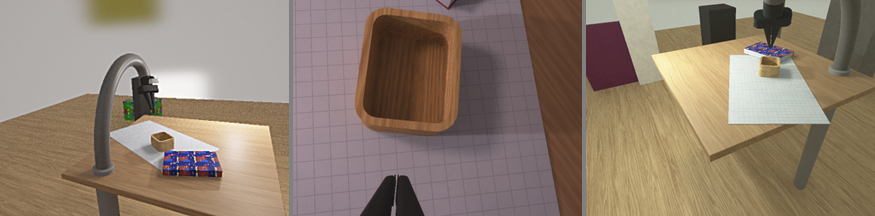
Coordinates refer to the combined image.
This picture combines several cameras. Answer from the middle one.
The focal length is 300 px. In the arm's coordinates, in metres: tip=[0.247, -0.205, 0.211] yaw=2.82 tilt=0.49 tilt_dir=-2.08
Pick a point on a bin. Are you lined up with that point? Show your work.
Bin: pixel (409, 72)
Going straight down, the gripper lands at: (392, 169)
Error right in the picture ~ 0.018 m
Error up in the picture ~ 0.100 m
Picture right, in the arm's axes = (cos(yaw), sin(yaw)) = (cos(2.82), sin(2.82)) = (-0.949, 0.316)
Picture up, in the arm's axes = (-sin(yaw), cos(yaw)) = (-0.316, -0.949)
Move = error right * picture right + error up * picture up = 0.018 * (-0.949, 0.316) + 0.100 * (-0.316, -0.949) = (-0.049, -0.089) m
New position = tip + move = (0.247, -0.205) + (-0.049, -0.089) = (0.198, -0.294) m
Length of the move = sqrt((-0.049)**2 + (-0.089)**2) = 0.102 m
Lined up (within 0.02 m)? 0.102 >= 0.02, so no
